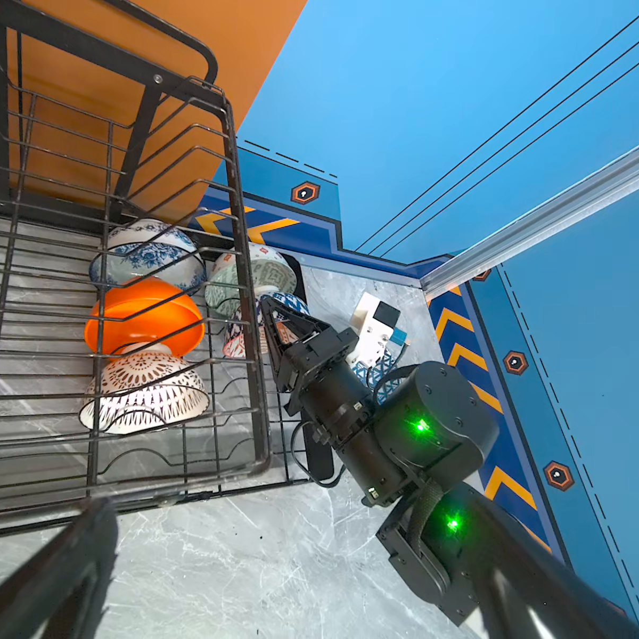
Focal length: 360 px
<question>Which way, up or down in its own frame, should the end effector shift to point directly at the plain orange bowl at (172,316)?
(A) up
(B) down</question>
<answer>B</answer>
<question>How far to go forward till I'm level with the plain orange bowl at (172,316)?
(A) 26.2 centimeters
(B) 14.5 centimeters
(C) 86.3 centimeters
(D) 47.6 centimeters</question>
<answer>A</answer>
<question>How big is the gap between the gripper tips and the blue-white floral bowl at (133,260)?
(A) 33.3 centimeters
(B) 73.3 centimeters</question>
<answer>A</answer>
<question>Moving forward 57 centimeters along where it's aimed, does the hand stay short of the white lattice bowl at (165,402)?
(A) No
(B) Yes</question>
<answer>A</answer>
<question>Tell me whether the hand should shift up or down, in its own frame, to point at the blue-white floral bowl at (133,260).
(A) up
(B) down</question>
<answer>B</answer>
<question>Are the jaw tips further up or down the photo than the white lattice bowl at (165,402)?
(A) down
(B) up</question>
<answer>A</answer>
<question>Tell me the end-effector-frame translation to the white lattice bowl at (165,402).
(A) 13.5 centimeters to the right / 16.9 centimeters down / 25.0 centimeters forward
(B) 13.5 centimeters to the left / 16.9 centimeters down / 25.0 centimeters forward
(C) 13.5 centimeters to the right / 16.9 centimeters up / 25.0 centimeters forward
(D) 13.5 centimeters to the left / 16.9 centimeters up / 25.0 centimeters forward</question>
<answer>B</answer>
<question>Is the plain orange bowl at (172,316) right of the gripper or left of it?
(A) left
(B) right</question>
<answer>A</answer>
